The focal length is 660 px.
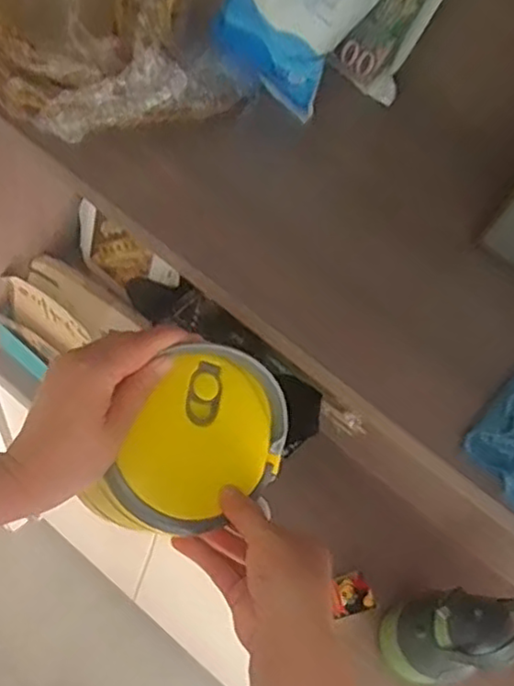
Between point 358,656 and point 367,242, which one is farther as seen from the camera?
point 358,656

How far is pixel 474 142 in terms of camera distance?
649 millimetres

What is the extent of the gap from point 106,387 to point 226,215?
31.5 centimetres

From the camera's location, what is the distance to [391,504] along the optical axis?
1.195 metres

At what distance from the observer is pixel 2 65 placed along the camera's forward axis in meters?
0.529

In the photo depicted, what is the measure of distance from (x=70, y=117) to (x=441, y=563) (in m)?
0.886

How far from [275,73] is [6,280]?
48.7 centimetres

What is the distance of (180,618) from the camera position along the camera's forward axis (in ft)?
5.281

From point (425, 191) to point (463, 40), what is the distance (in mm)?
111

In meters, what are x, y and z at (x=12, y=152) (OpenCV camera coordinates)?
(-0.290, -0.214, 0.791)

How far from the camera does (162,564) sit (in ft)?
5.415

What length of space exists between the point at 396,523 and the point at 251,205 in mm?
706

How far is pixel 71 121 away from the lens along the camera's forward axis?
1.627 feet

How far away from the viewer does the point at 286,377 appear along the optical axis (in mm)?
962

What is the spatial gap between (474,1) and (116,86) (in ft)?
0.931

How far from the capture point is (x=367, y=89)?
2.068ft

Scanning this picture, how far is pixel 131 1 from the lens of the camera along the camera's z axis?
1.761 ft

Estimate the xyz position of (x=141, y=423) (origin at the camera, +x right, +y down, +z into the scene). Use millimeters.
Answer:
(-96, 68, 533)

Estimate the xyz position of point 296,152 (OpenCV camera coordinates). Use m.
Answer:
(0.026, -0.158, 0.656)
